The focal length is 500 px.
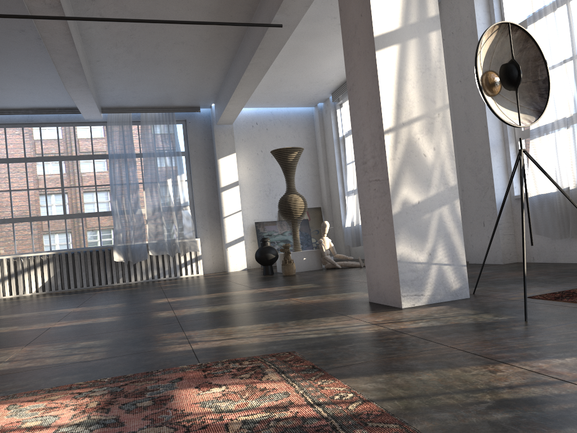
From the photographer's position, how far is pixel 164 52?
844 centimetres

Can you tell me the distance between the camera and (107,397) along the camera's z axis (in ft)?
6.52

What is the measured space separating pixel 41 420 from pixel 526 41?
143 inches

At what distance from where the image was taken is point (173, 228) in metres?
11.1

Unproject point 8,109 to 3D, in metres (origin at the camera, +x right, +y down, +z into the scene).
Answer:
(-6.39, -2.49, 10.58)

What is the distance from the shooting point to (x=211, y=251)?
12045 millimetres

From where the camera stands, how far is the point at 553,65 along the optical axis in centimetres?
570

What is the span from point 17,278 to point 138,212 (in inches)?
109

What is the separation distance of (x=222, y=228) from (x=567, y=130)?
8.15 m

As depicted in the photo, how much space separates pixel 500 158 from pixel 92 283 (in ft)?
28.6

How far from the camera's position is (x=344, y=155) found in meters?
12.1

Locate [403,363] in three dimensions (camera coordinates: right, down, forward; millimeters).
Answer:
(400, 582, 2136)

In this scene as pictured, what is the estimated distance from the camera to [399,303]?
12.1 ft

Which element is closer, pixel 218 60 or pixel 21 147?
pixel 218 60

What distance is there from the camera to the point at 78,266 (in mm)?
10805

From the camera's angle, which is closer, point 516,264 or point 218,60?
point 516,264

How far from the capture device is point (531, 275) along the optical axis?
4851mm

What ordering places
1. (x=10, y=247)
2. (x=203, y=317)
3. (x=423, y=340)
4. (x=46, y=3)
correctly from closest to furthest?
(x=423, y=340) < (x=203, y=317) < (x=46, y=3) < (x=10, y=247)

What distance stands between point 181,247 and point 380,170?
315 inches

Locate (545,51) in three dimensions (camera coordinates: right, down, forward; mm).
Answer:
(2739, -2041, 5795)

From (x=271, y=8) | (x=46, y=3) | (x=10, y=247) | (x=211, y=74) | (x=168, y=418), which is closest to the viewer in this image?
(x=168, y=418)

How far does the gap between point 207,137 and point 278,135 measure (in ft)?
5.83

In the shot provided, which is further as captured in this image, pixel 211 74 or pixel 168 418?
pixel 211 74
